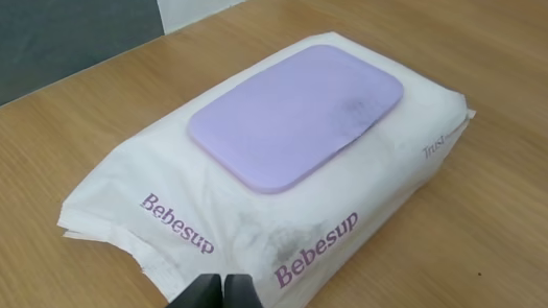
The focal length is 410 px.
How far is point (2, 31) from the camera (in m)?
0.284
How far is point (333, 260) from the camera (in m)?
0.196
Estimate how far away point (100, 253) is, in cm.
23.6
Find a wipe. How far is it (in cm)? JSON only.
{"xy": [160, 198], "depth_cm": 19.4}
